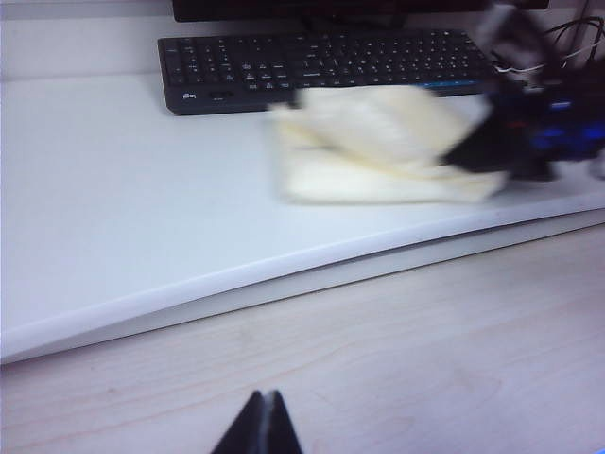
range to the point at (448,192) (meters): 0.339
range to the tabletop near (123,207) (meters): 0.301
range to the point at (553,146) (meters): 0.304
